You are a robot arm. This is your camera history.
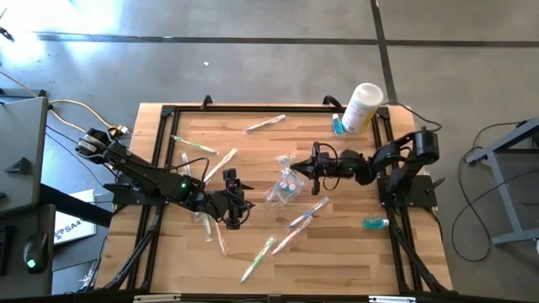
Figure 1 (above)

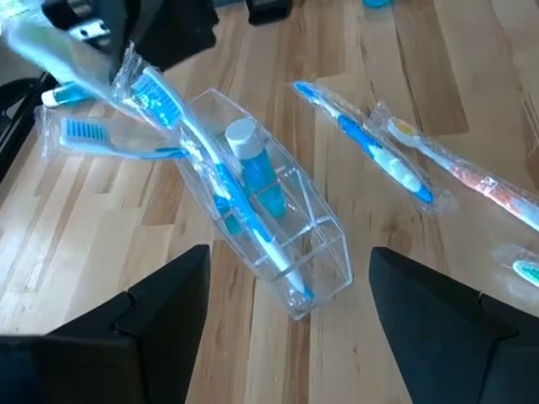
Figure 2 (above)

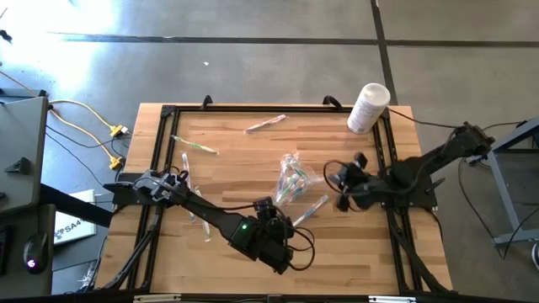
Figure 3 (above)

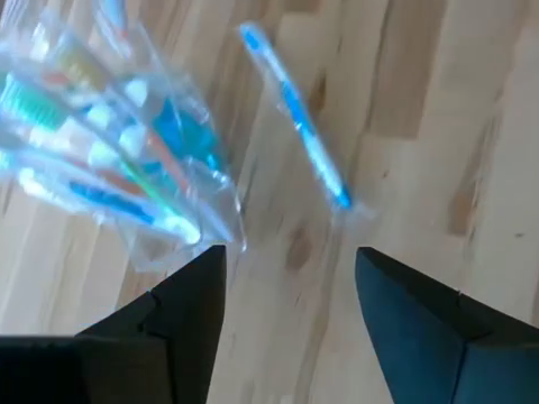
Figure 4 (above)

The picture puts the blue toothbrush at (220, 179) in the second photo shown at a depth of 8.8 in.
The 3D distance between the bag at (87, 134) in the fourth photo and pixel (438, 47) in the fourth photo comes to 10.0 in.
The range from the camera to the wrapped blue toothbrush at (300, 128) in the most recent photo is 11.7 in.
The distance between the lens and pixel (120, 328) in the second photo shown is 2.4 in.
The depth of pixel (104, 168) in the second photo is 16.5 in.
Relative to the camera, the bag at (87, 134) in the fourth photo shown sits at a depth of 7.6 in.
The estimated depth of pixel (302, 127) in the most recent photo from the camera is 11.6 in.
